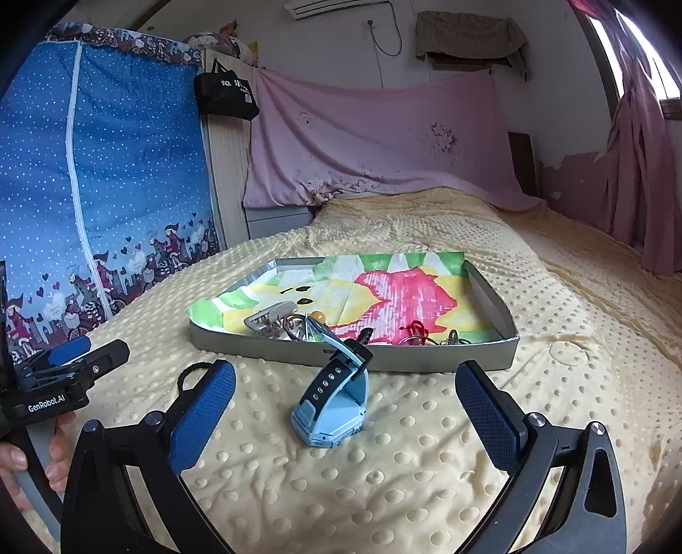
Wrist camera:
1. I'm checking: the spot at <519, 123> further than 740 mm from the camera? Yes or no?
yes
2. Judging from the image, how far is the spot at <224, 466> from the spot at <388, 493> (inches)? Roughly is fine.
about 5 in
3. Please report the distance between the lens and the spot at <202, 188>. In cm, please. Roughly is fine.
about 107 cm
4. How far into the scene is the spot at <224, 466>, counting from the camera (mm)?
about 142 mm
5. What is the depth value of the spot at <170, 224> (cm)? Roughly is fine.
about 90 cm
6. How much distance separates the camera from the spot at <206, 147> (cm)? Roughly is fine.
about 113 cm
